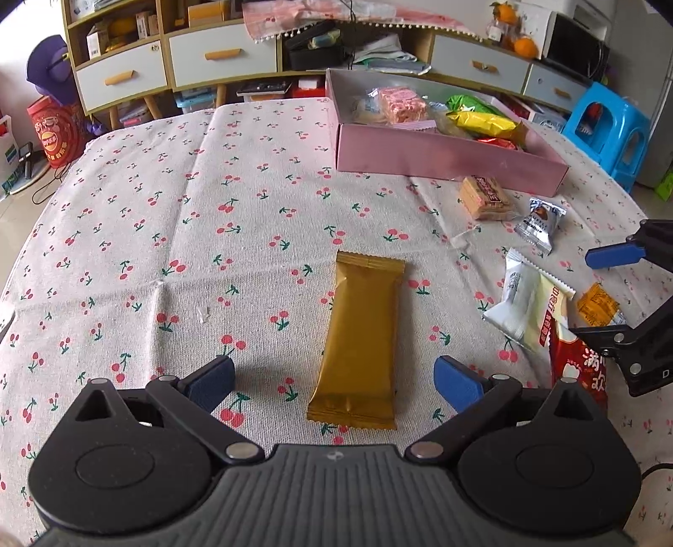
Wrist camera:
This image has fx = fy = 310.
Which of these two is further from the camera: the surface at [388, 84], the surface at [544, 192]?
the surface at [388, 84]
Which of these two is further from the camera: the surface at [428, 55], the surface at [195, 272]?
the surface at [428, 55]
Which of these two is further from the camera: the surface at [142, 408], the surface at [554, 344]?
the surface at [554, 344]
Depth of the surface at [121, 341] from the viewer? A rough figure will do. Say it as you would aloud.
one hundred fifty-four millimetres
How far off is the surface at [544, 192] from the surface at [195, 272]? A rough figure will do. Say it as you would aloud.
three hundred forty-five millimetres
